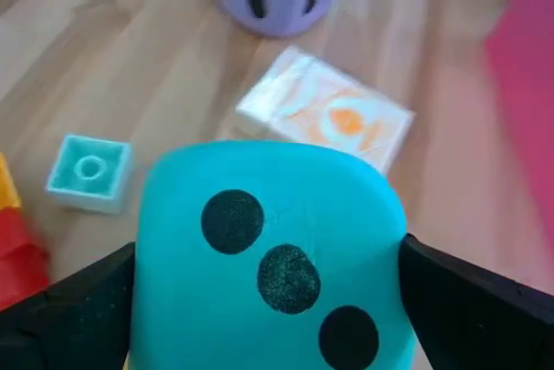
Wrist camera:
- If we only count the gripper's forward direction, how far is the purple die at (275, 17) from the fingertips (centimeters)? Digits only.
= 17.5
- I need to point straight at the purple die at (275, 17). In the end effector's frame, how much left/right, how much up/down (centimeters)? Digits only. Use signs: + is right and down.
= 1.0, -8.4
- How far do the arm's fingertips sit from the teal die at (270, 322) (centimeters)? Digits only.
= 2.2
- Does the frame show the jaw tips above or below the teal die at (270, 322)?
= above
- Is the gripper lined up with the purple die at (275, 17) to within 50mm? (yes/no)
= no
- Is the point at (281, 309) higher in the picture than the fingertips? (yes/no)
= no
